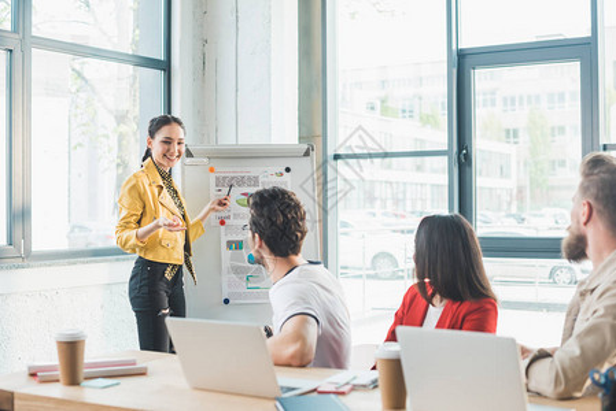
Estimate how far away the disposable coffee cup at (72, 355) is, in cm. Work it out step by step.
Opposite edges: (70, 330), (70, 386)
Physical span ~ 14.7 cm
Apparent span = 386 - 330 = 56 px
Focal length ~ 710 px
Distance from the camera = focal length * physical span / apparent span = 710 * 14.7 / 56 = 186.4 cm
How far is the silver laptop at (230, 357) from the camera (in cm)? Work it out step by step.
Opposite edges: (166, 319), (280, 395)
Physical span ~ 33.5 cm
Apparent span = sqrt((280 - 166)**2 + (395 - 319)**2) = 137 px
Distance from the camera = focal length * physical span / apparent span = 710 * 33.5 / 137 = 173.6 cm
